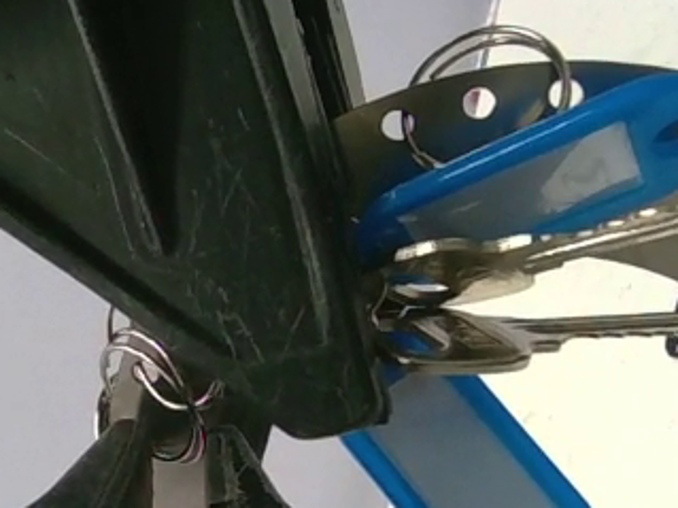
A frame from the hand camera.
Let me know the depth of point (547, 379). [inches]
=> about 23.8 inches
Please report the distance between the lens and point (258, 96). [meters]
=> about 0.119 meters
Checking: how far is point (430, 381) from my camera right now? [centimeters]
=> about 13.1 centimeters
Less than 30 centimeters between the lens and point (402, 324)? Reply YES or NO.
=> YES
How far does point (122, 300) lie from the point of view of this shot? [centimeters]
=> about 12.3 centimeters
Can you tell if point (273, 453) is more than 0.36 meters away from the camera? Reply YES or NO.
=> YES
